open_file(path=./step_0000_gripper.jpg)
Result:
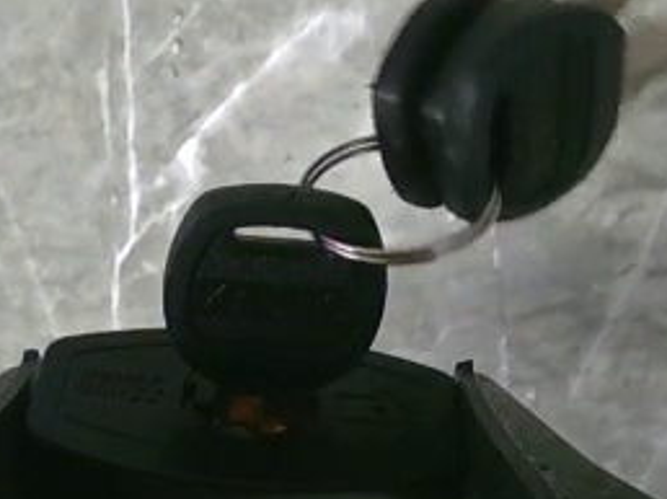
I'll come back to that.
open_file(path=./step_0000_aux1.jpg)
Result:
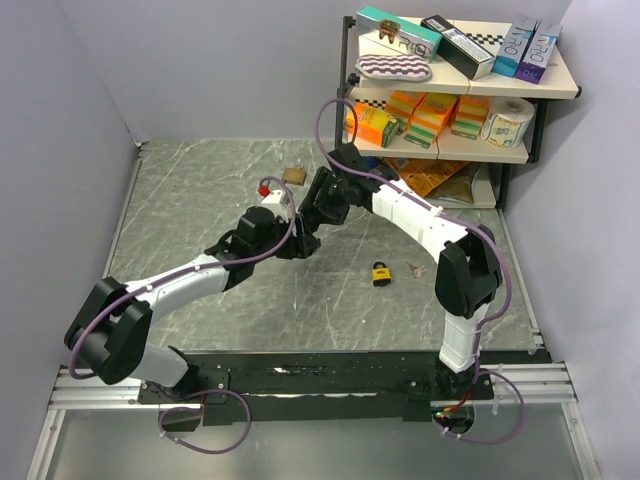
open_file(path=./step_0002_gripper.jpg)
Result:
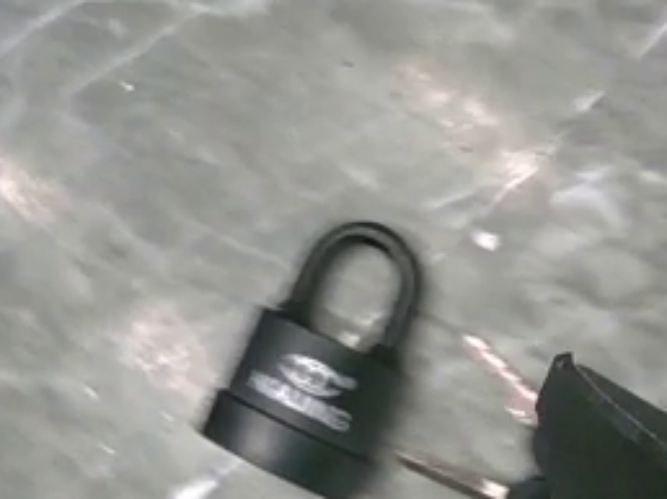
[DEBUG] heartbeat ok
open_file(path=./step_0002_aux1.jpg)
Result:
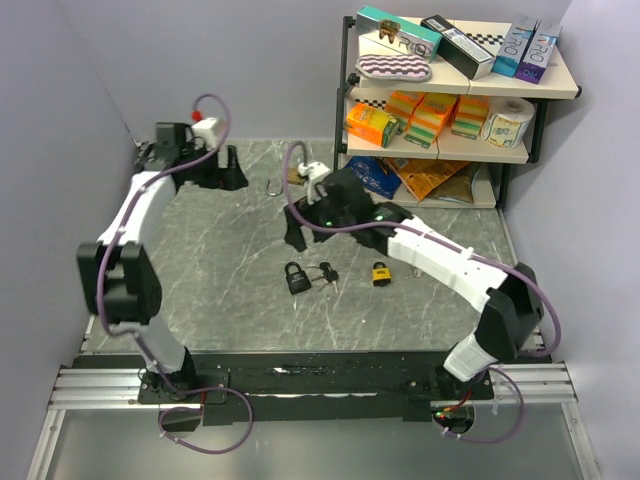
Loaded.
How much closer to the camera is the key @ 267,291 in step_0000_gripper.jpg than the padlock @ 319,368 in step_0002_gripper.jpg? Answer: 198 millimetres
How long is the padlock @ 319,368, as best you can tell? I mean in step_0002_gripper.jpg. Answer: about 88 millimetres
